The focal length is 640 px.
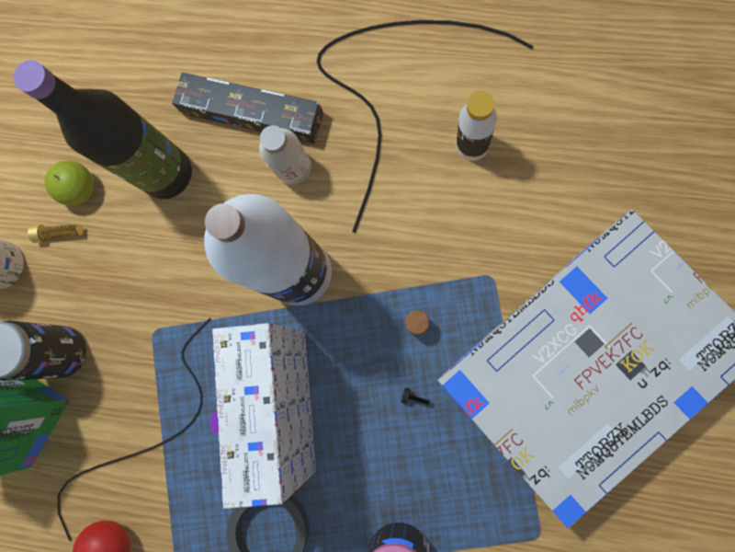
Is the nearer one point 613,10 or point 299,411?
point 299,411

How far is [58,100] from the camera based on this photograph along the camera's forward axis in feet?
1.989

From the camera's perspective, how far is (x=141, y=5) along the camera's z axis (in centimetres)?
91.2

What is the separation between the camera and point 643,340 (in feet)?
2.391

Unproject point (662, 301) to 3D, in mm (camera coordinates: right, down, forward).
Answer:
(341, 29, 732)

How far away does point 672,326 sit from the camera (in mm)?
728

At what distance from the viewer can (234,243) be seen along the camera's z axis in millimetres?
548

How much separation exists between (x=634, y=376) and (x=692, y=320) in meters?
0.093

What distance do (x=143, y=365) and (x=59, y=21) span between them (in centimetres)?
51.6

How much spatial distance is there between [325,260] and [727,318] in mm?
471

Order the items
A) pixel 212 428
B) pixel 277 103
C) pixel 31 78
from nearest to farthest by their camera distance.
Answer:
pixel 31 78, pixel 212 428, pixel 277 103

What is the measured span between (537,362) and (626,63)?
414mm

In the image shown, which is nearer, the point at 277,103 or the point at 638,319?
the point at 638,319

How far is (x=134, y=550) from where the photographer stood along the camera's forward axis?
0.811m

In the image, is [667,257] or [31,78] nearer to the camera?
[31,78]

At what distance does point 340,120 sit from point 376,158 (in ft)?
0.247

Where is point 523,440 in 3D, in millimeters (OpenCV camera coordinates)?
(178, 188, 727)

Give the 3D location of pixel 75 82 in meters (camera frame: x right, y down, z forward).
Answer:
(-0.416, -0.276, 0.906)

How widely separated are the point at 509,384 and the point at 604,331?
12.5 cm

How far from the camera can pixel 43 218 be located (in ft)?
2.898

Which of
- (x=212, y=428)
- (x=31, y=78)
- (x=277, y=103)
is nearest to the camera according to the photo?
(x=31, y=78)

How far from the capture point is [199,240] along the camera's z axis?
857 mm

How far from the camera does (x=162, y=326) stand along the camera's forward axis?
846mm
